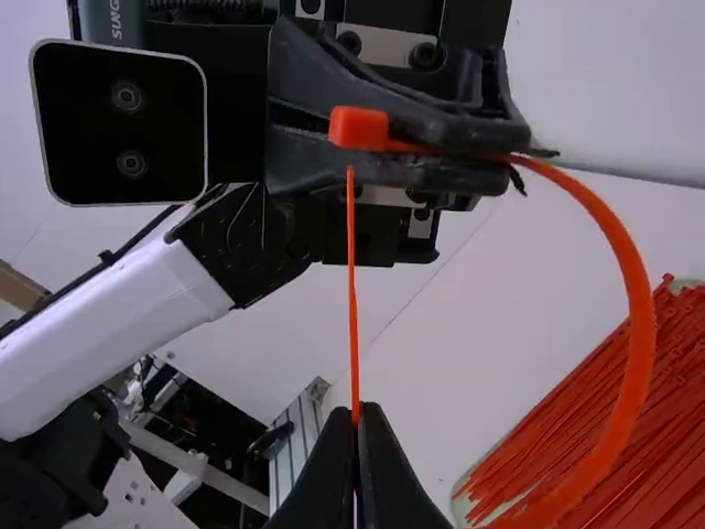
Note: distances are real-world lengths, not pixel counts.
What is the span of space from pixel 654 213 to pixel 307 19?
60.9 cm

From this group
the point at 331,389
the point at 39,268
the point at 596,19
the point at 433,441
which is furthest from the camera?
the point at 331,389

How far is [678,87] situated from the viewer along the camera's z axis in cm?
46.7

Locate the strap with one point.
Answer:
(633, 321)

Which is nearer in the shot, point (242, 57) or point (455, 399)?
point (242, 57)

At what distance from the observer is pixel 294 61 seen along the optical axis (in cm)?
10.4

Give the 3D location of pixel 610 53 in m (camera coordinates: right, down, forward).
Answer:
(0.302, -0.254, 0.503)

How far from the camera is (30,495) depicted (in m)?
0.27

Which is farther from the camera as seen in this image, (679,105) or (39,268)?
(39,268)

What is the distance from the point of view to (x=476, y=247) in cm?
82.9

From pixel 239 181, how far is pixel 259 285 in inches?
3.67

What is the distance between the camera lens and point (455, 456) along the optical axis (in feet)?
1.82

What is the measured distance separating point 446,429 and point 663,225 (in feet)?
1.27

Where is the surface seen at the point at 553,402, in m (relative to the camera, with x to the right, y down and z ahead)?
(0.228, 0.152, 0.490)

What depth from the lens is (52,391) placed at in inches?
10.51

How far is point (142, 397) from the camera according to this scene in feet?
5.43

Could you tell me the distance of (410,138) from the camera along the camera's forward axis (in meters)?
0.07

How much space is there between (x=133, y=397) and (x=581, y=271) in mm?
1665
